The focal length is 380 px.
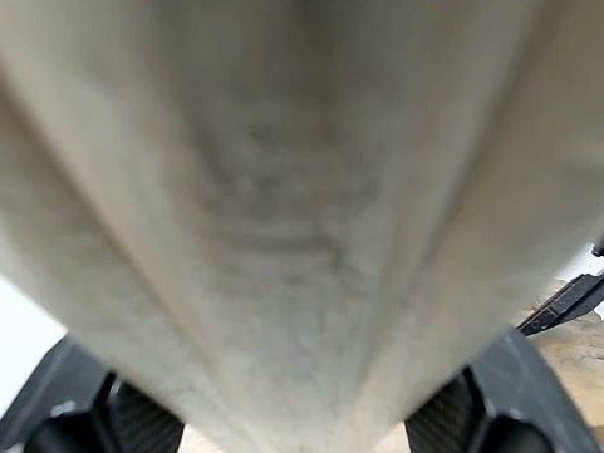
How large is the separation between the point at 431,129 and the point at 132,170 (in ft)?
0.10

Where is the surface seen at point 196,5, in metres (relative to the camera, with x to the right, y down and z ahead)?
(-0.009, -0.018, 0.031)

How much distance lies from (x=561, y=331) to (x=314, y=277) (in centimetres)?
21.7

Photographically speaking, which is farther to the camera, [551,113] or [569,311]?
[569,311]

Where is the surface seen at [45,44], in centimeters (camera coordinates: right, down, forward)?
(-2.3, -1.6, 3.4)

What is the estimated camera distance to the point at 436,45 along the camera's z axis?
0.03m

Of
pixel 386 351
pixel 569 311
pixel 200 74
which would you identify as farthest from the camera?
pixel 569 311

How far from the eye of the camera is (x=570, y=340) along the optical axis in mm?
200

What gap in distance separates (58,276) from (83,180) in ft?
0.05

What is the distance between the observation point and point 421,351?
57 millimetres

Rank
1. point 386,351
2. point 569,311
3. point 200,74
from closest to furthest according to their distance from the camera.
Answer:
1. point 200,74
2. point 386,351
3. point 569,311

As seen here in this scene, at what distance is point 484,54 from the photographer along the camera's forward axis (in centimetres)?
3.4

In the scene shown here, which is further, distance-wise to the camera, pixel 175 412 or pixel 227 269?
pixel 175 412

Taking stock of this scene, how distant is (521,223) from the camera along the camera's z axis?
43 millimetres

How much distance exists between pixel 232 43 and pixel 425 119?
0.062 ft

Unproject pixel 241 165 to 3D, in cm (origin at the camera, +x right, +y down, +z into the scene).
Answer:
(-0.6, -0.6, 3.8)

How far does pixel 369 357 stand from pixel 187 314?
27mm

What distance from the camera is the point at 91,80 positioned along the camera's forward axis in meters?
0.04

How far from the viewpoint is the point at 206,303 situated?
1.97 inches

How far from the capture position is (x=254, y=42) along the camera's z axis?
0.106ft

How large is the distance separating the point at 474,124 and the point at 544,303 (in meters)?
0.21

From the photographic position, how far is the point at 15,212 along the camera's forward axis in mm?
41
